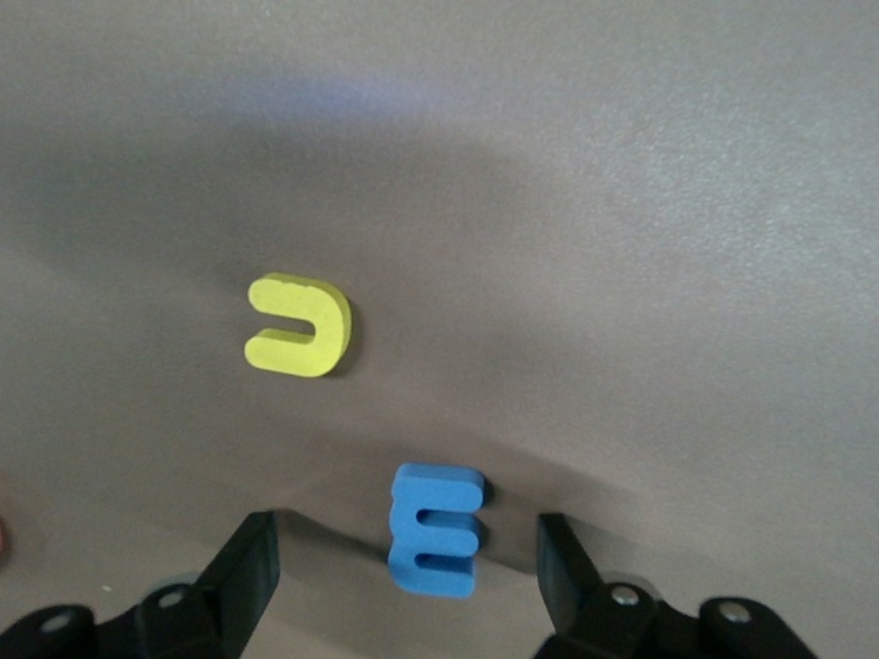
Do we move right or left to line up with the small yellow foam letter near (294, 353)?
left
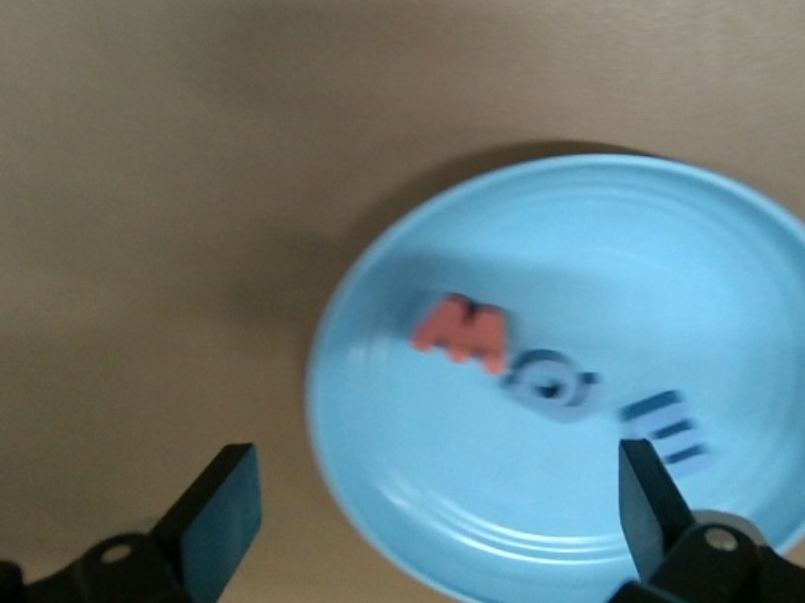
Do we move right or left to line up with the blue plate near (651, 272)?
right
